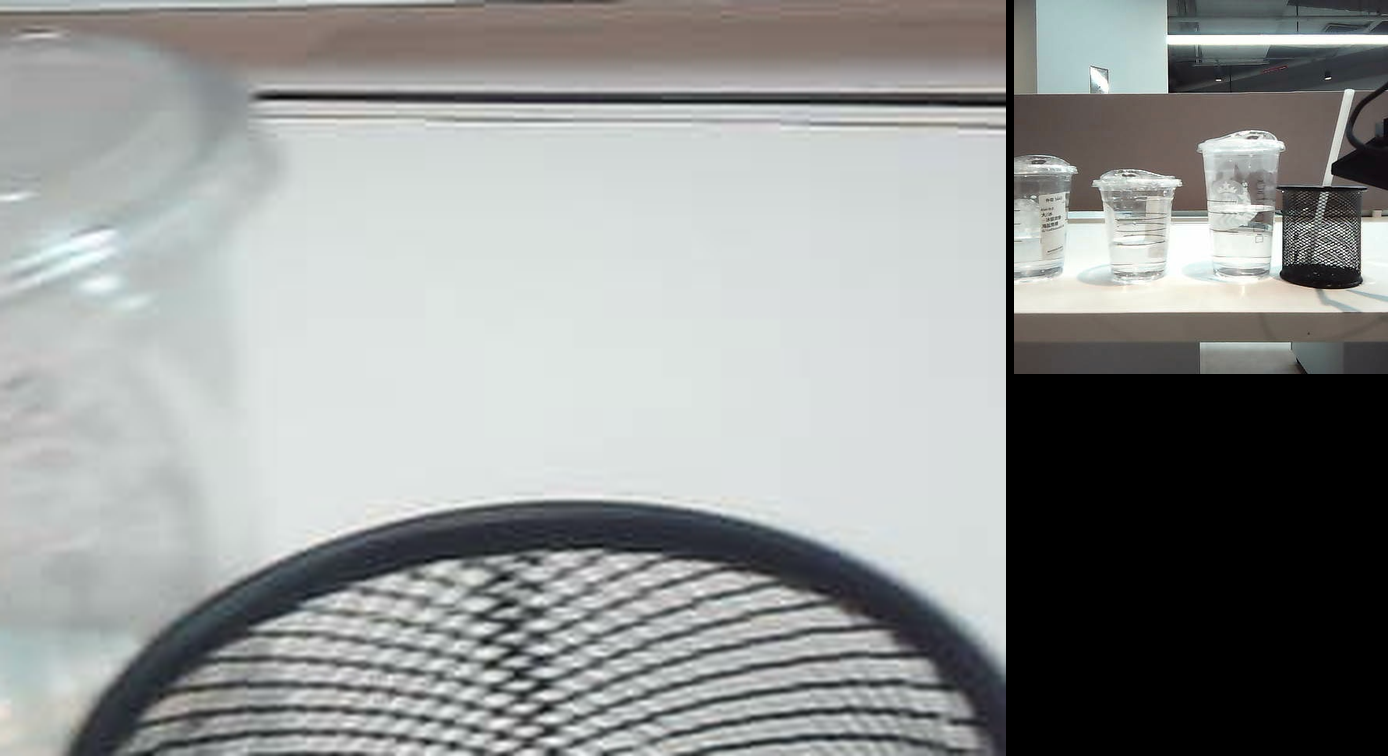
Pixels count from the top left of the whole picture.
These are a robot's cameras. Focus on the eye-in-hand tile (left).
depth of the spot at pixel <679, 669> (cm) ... 19
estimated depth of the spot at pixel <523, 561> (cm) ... 19
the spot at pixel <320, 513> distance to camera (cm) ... 39
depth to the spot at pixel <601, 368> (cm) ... 45
